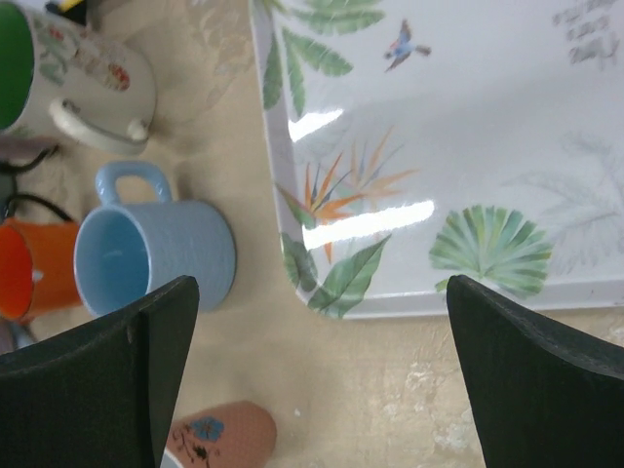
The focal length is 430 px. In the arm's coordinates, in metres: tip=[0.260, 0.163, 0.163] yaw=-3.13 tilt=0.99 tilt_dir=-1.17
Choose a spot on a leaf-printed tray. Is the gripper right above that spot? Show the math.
Leaf-printed tray: at (500, 131)
Going straight down, the gripper lands at: (437, 260)
Error right in the image ~ 0.040 m
Error up in the image ~ 0.080 m
Image right, in the arm's axes = (cos(yaw), sin(yaw)) = (cos(-3.13), sin(-3.13)) = (-1.000, -0.012)
Image up, in the arm's axes = (-sin(yaw), cos(yaw)) = (0.012, -1.000)
Move = error right * image right + error up * image up = 0.040 * (-1.000, -0.012) + 0.080 * (0.012, -1.000) = (-0.039, -0.080) m
Target = tip + move = (0.260, 0.163) + (-0.039, -0.080) = (0.221, 0.083) m
Distance to move = sqrt((-0.039)**2 + (-0.080)**2) = 0.089 m
Lined up (within 0.02 m)? 0.089 >= 0.02, so no
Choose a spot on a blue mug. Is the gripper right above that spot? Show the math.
Blue mug: at (147, 243)
Going straight down, the gripper lands at: (437, 260)
Error right in the image ~ -0.175 m
Error up in the image ~ 0.012 m
Image right, in the arm's axes = (cos(yaw), sin(yaw)) = (cos(-3.13), sin(-3.13)) = (-1.000, -0.012)
Image up, in the arm's axes = (-sin(yaw), cos(yaw)) = (0.012, -1.000)
Move = error right * image right + error up * image up = -0.175 * (-1.000, -0.012) + 0.012 * (0.012, -1.000) = (0.175, -0.010) m
Target = tip + move = (0.260, 0.163) + (0.175, -0.010) = (0.435, 0.153) m
Distance to move = sqrt(0.175**2 + (-0.010)**2) = 0.175 m
Lined up (within 0.02 m)? 0.175 >= 0.02, so no
